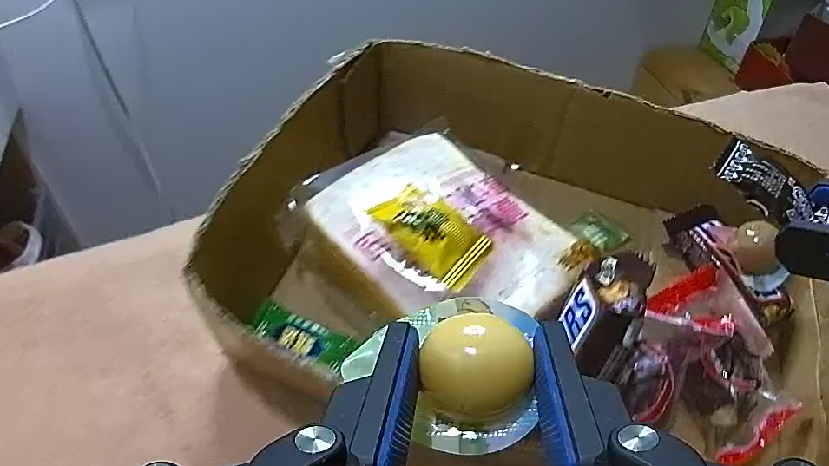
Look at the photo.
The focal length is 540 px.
Question: Can you tell me whether the yellow packet near (425,224) or the box near (580,146) is closer to the camera?
Answer: yellow packet

Question: Please estimate the real-world length of the yellow packet near (425,224), taking its longest visible dimension. [cm] Digits only.
Answer: 4.1

Question: 5 cm wide hole, the yellow packet near (425,224) pass or not
Answer: yep

